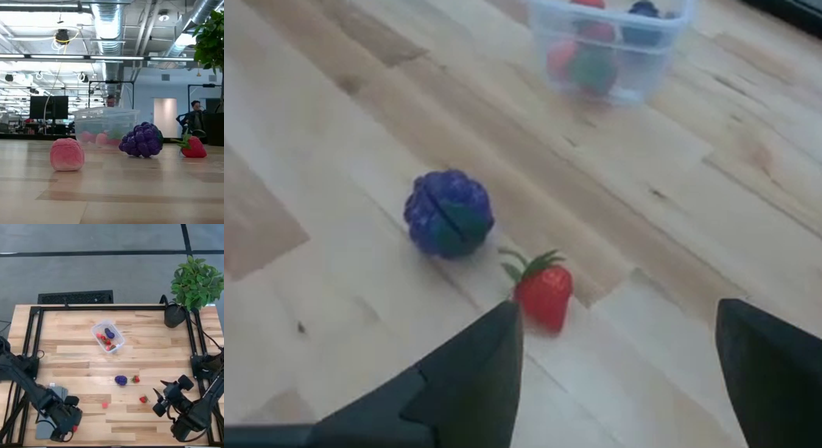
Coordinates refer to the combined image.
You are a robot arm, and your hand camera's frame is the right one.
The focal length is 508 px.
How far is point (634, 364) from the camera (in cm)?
27.4
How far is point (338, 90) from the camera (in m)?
0.388
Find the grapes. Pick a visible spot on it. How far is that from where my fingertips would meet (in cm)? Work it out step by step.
Where the fingertips would meet: at (621, 317), depth: about 10.9 cm
Grapes: at (449, 212), depth: about 27.1 cm
Ahead = object depth - fingertip depth = 27.1 - 10.9 = 16.2 cm
Right of the fingertips: about -7.7 cm
Down from the fingertips: about -2.9 cm
Total distance = sqrt(ahead^2 + right^2 + down^2) = sqrt(16.2^2 + (-7.7)^2 + (-2.9)^2) = 18.2 cm
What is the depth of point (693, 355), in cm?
28.2
